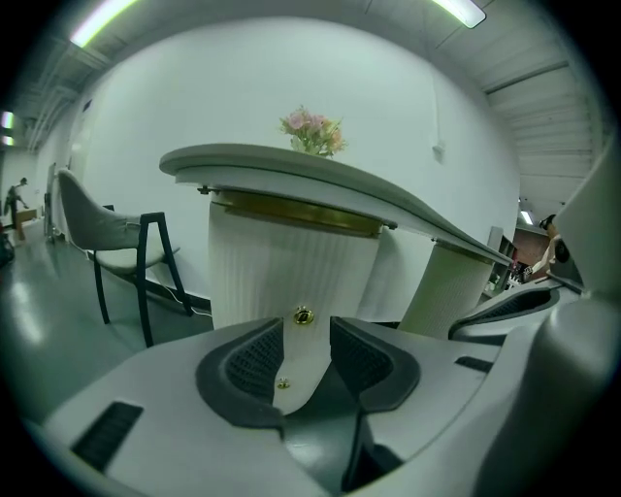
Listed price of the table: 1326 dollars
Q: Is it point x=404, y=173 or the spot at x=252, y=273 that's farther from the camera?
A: point x=404, y=173
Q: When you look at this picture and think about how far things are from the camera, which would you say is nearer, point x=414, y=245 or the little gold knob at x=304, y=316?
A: the little gold knob at x=304, y=316
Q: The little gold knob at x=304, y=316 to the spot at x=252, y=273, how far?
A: approx. 80 mm
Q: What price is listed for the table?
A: 1326 dollars
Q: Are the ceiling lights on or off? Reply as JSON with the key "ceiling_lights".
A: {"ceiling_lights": "on"}
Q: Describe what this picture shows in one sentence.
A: A wide fisheye view from a gripper shows a pale table with a rounded top and ribbed bases, a bunch of pink and yellow flowers on it, and a chair to the left in a white-walled room.
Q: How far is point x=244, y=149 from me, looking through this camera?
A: approx. 78 mm
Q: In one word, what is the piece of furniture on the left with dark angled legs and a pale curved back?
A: Chair
